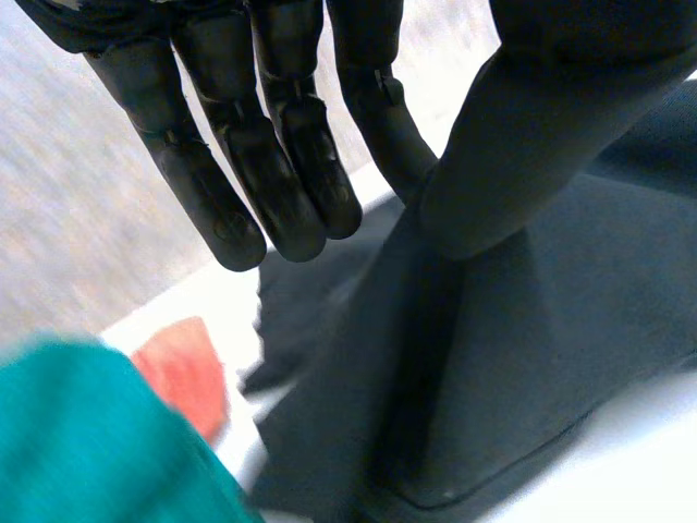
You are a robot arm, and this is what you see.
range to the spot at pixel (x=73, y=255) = 53 centimeters
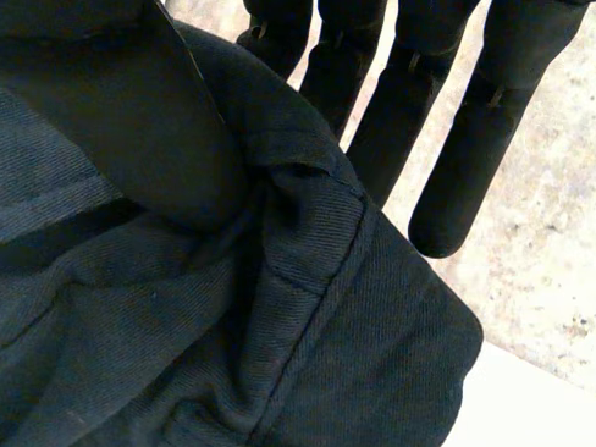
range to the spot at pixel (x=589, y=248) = 57 centimeters
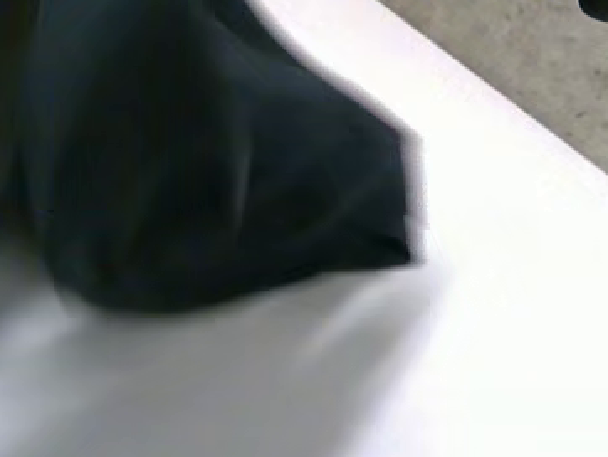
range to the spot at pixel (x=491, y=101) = 55 centimeters
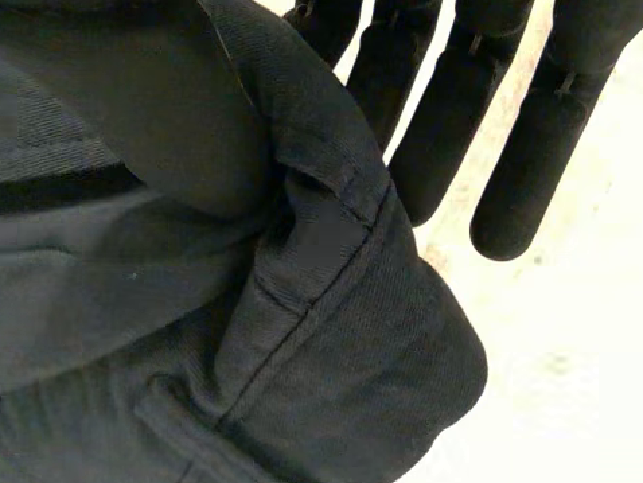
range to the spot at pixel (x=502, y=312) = 63 centimeters
